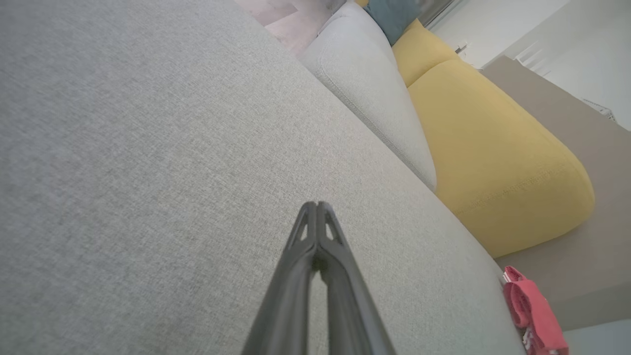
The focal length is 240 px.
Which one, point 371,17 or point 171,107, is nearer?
point 171,107

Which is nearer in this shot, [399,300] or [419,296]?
[399,300]

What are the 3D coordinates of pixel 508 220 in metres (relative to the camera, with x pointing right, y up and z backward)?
(0.578, -0.095, -0.704)

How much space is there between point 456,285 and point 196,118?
37.8 cm

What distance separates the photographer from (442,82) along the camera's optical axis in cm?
126.5

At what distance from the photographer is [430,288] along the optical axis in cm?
28.3

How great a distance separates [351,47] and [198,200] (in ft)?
2.796

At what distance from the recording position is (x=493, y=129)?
0.807 metres

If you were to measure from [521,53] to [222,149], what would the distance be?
213.4cm

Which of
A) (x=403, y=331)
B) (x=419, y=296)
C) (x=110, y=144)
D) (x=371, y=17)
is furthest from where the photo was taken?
(x=371, y=17)

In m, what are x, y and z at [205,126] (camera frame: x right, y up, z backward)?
(-0.085, 0.048, -0.185)

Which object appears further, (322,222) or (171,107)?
(171,107)

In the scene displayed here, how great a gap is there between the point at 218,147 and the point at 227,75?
9.6 cm

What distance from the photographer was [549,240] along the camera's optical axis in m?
0.757

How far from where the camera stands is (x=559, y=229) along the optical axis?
69.3 cm

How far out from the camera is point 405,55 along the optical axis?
1920 millimetres

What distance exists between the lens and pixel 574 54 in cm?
141.0

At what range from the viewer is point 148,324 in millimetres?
117

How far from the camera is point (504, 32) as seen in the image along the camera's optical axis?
1.665 metres

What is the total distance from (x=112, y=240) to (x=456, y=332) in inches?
13.63

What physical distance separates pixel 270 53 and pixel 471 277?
0.466m

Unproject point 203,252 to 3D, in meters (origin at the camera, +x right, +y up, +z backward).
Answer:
(-0.068, -0.039, -0.145)

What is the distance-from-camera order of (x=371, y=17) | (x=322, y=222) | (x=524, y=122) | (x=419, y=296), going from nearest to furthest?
(x=322, y=222) → (x=419, y=296) → (x=524, y=122) → (x=371, y=17)
